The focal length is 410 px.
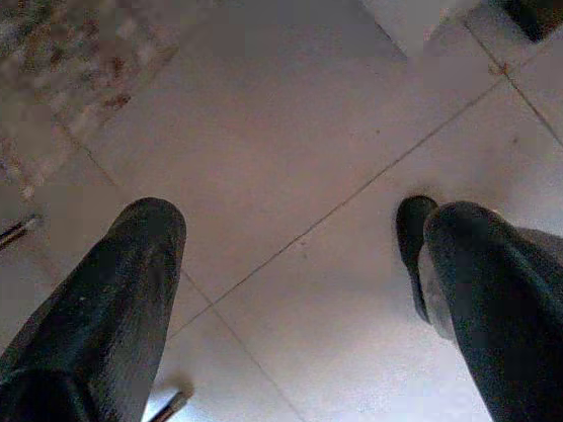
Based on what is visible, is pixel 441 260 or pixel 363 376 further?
pixel 363 376

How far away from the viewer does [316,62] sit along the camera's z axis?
600 millimetres

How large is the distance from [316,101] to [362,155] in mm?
104

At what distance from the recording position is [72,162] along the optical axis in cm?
70.1

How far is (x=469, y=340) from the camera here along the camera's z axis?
0.083 metres

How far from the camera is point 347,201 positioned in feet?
2.014

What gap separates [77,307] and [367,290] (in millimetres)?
593

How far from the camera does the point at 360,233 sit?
0.615 meters

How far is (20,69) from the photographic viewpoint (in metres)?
0.707

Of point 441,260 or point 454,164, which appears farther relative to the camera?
point 454,164

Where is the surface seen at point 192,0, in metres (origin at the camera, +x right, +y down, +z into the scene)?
(-0.137, -0.325, 0.628)

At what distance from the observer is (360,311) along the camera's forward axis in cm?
62.7

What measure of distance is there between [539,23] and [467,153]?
183 mm

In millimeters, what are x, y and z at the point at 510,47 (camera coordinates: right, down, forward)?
(311, -223, 554)

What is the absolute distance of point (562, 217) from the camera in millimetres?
566

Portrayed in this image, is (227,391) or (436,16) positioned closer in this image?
(436,16)

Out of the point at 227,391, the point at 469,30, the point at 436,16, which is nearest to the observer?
the point at 436,16

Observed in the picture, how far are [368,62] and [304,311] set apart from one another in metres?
0.383

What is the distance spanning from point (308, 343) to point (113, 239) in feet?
2.004

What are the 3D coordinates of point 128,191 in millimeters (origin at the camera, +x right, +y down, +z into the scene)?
(-254, -32, 682)

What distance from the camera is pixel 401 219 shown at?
59.1cm

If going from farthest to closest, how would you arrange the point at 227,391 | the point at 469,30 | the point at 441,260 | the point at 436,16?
the point at 227,391 > the point at 469,30 > the point at 436,16 > the point at 441,260

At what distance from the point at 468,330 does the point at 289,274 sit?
0.563 meters
